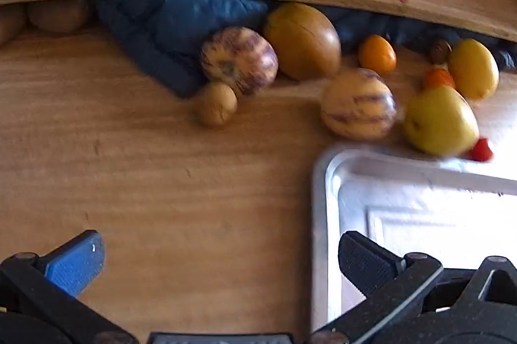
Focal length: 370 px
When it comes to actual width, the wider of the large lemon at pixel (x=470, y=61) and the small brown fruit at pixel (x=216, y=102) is the large lemon.
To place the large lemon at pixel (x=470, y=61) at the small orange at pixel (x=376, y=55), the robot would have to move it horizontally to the left in the image.
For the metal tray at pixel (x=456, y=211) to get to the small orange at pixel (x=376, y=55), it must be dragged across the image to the left.
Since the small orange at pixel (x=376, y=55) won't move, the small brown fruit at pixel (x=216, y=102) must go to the right in the image to meet it.
